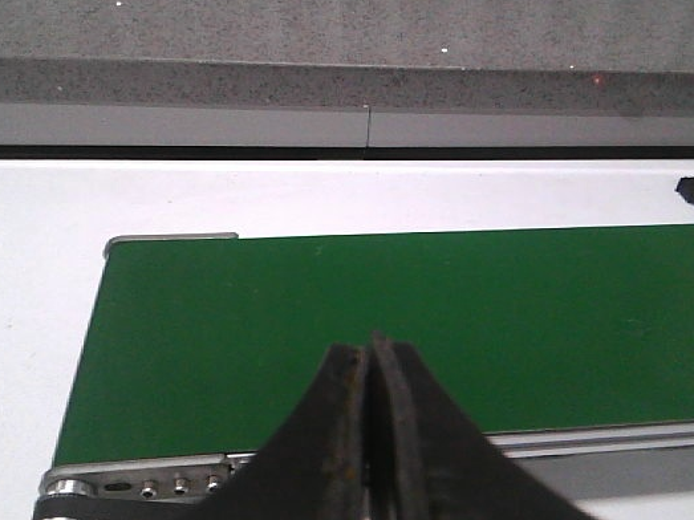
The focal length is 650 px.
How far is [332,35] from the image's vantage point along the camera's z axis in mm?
576

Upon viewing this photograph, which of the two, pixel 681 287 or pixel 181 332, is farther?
pixel 681 287

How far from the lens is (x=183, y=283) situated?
1.269 ft

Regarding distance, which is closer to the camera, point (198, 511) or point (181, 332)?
point (198, 511)

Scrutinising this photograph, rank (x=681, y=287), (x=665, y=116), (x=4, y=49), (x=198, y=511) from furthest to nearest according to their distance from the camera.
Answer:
1. (x=665, y=116)
2. (x=4, y=49)
3. (x=681, y=287)
4. (x=198, y=511)

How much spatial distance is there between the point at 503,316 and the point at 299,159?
0.292m

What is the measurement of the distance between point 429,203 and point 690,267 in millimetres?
216

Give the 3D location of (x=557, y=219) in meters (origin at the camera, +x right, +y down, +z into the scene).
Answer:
(0.180, -0.035, 0.551)

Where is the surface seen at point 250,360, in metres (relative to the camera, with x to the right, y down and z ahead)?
(-0.051, 0.053, 0.348)

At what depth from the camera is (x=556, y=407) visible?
33.3cm

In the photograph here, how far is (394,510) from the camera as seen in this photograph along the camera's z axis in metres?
0.082

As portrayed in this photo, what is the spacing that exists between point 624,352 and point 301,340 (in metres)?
0.179

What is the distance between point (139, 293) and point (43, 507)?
127 mm

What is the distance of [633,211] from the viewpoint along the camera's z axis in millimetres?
562

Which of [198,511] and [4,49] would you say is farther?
[4,49]

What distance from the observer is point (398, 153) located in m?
0.612

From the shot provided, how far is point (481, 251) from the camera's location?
418 mm

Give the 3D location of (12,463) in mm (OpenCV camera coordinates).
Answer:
(-186, 113, 375)

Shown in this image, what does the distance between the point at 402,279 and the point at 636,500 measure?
0.180 m

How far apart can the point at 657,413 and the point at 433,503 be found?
0.307 m

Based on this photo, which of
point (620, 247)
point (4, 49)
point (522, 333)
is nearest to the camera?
point (522, 333)

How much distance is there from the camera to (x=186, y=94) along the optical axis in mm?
553

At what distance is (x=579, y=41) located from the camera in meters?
0.590
